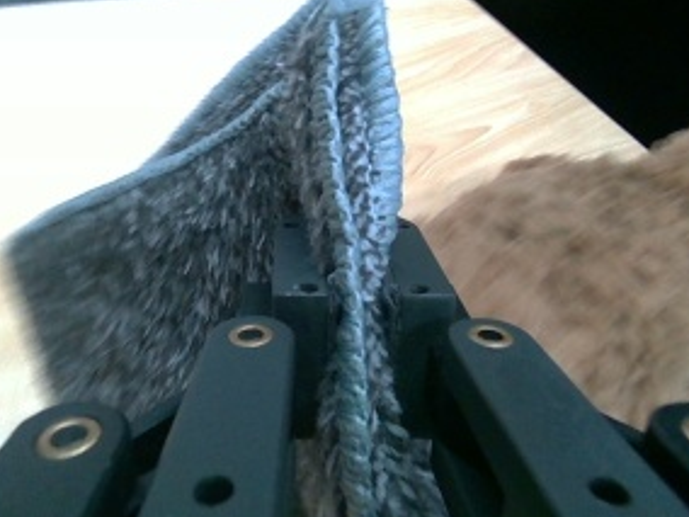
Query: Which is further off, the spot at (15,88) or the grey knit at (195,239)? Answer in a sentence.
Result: Of the spot at (15,88) and the grey knit at (195,239), the camera is farther from the spot at (15,88).
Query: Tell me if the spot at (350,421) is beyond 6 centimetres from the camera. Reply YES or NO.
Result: YES
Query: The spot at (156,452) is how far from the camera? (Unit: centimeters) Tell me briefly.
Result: The depth of the spot at (156,452) is 6.8 centimetres.
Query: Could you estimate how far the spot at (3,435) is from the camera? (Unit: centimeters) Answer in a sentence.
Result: The spot at (3,435) lies at roughly 19.8 centimetres from the camera.
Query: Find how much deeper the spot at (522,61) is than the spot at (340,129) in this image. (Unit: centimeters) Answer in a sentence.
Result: The additional distance from the camera to the spot at (522,61), beyond the spot at (340,129), is 42.9 centimetres.
